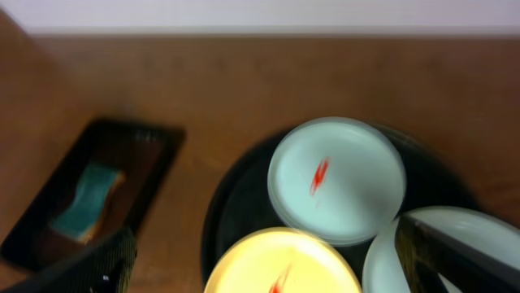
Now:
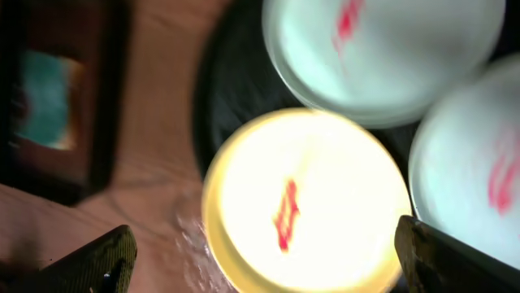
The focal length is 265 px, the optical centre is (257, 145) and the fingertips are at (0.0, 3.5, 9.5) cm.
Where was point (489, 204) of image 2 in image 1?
out of view
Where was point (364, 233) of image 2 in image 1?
out of view
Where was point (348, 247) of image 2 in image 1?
out of view
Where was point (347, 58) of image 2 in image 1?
[318, 199]
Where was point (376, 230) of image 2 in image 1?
out of view
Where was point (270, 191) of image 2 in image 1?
out of view
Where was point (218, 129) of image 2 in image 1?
[222, 241]
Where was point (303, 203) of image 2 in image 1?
out of view
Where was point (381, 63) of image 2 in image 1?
[340, 204]
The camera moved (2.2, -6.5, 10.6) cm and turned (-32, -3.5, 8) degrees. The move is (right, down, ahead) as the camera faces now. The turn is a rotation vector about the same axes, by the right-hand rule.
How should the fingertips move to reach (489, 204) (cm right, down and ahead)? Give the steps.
Match in image 1: out of view, so can't triangulate
Depth ≈ 21.0 cm
Right of the camera ≈ 18.7 cm
Down from the camera ≈ 4.8 cm
Offset = (right, down, depth) - fingertips = (18.7, 4.8, 21.0) - (0.0, 3.5, 9.5) = (18.7, 1.3, 11.5) cm
Between the fingers? no
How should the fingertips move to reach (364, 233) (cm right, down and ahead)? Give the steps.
Match in image 1: out of view, so can't triangulate
Depth ≈ 24.4 cm
Right of the camera = (x - centre x) * depth / focal length = (364 - 257) * 24.4 / 265 = 9.9 cm
Down from the camera = (y - centre y) * depth / focal length = (233 - 145) * 24.4 / 265 = 8.1 cm
Offset = (right, down, depth) - fingertips = (9.9, 8.1, 24.4) - (0.0, 3.5, 9.5) = (9.9, 4.6, 14.9) cm
Between the fingers? no
